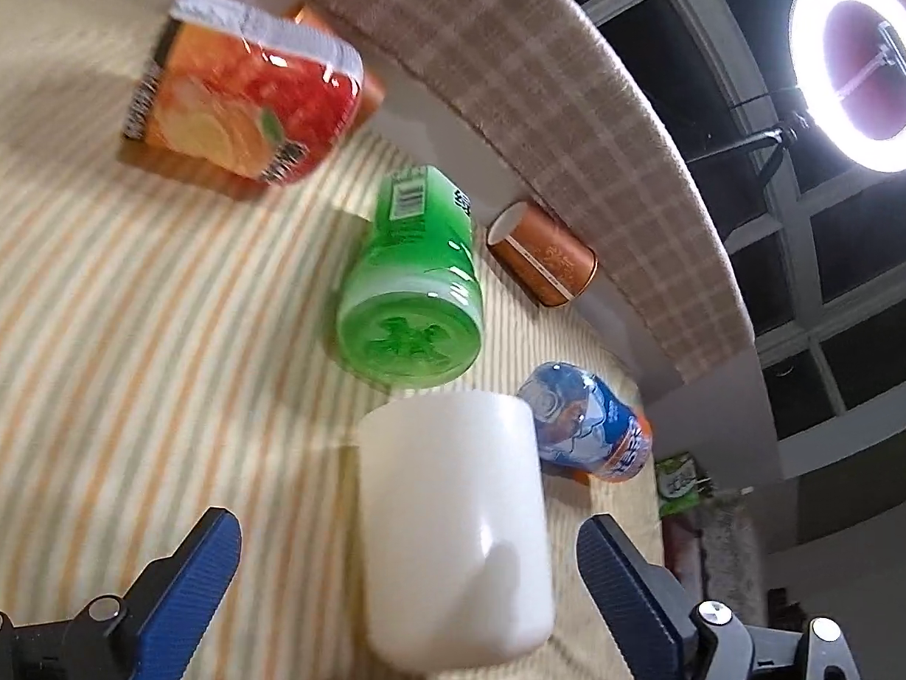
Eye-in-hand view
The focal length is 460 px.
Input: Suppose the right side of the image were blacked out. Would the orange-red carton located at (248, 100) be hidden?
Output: no
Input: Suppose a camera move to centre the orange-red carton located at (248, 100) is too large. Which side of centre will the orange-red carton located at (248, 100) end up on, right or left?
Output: right
